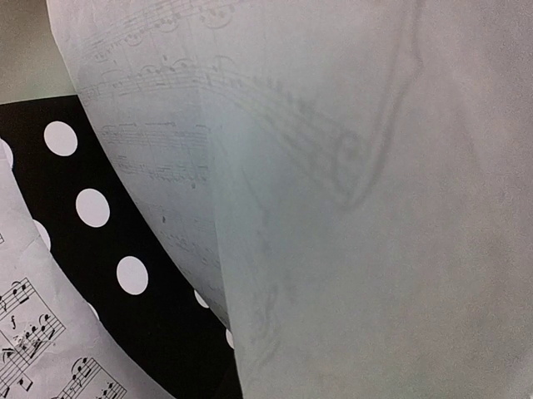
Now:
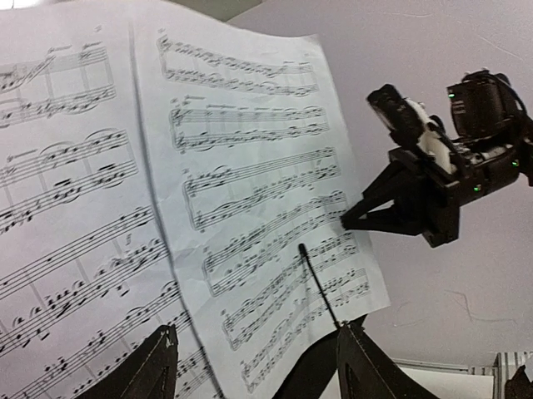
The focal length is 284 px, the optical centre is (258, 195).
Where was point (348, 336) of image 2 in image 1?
on the gripper
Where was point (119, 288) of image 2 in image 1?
[20, 381]
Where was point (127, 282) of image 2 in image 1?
[28, 372]
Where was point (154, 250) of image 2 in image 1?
[46, 328]
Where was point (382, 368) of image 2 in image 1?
on the gripper
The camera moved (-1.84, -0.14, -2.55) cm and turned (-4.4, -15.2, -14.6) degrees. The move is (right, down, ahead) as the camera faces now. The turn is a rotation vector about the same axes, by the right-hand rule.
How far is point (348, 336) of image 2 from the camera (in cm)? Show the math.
Same point in image 1: it moves with the camera, so can't triangulate
Depth ~ 8.4 cm
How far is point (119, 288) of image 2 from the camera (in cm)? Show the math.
Same point in image 1: (20, 381)
Lens distortion: too large to triangulate
Depth ~ 11.7 cm
